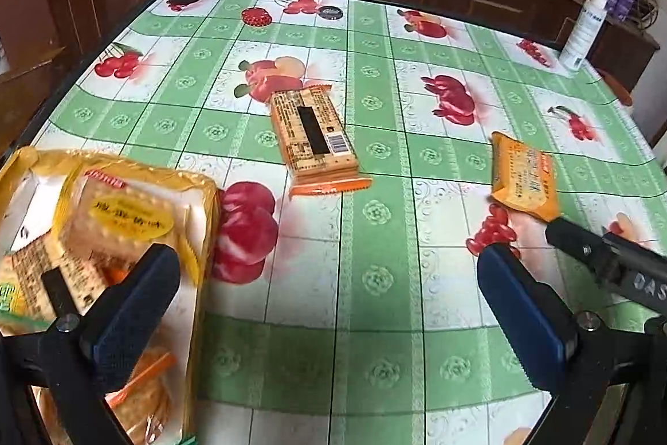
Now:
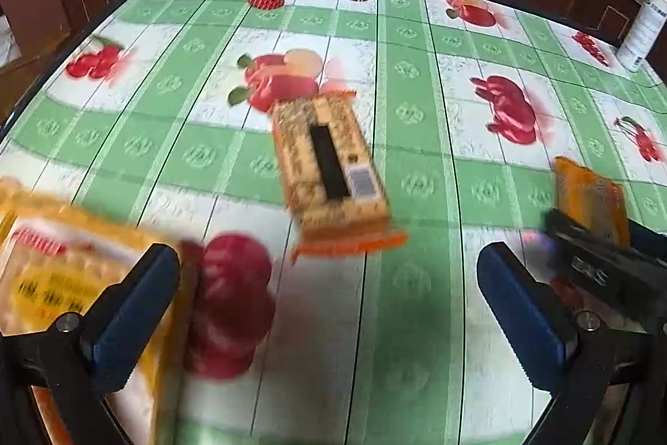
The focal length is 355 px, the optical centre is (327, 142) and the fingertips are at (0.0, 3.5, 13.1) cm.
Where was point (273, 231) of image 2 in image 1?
[274, 180]
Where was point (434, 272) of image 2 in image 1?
[392, 206]
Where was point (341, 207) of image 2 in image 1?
[323, 159]
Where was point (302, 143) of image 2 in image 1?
[294, 119]
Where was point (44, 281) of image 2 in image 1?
[113, 203]
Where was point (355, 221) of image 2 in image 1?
[333, 168]
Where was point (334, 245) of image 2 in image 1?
[319, 186]
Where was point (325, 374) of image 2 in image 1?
[316, 275]
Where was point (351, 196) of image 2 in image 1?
[330, 152]
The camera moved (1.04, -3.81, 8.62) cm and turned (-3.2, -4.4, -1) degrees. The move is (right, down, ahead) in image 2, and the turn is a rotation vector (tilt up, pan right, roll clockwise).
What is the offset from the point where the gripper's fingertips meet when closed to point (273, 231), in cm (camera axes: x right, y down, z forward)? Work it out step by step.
Same point in image 1: (274, 180)
Lens distortion: small
Corrected for the turn = (274, 180) rotated by (3.2, 4.4, 1) degrees = (301, 159)
Disparity in y = 159 - 231 = -72 px
Pixels from centre = 159 - 142 = 17 px
Depth = (focal length · move down - pixels from centre · move ahead) / disparity = (355 · (-3.81) - 17 · 8.62) / (-72) = (-1352.55 - 146.54) / (-72) = -1499.09 / (-72) = 20.8 cm
Right of the camera ≈ -3.2 cm
Down from the camera ≈ 5.4 cm
Offset = (right, down, depth) - fingertips = (-3.2, 5.4, 20.8) - (0.0, 3.5, 13.1) = (-3.2, 1.9, 7.7) cm
Between the fingers? no
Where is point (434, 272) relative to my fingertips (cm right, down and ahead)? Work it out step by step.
Same point in image 1: (392, 206)
Lens distortion: too large to triangulate
Estimated depth ≈ 19.2 cm
Right of the camera ≈ 6.3 cm
Down from the camera ≈ 7.7 cm
Offset = (right, down, depth) - fingertips = (6.3, 7.7, 19.2) - (0.0, 3.5, 13.1) = (6.3, 4.2, 6.1) cm
Between the fingers? no
